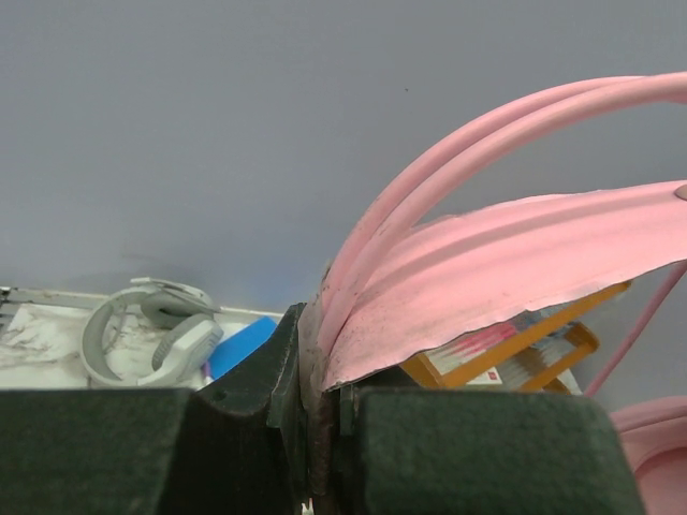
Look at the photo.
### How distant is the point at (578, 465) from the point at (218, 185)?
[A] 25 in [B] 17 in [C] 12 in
A

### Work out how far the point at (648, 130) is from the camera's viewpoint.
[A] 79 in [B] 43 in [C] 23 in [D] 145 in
C

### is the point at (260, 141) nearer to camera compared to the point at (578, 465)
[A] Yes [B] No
B

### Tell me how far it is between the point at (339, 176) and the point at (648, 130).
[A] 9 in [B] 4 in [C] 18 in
C

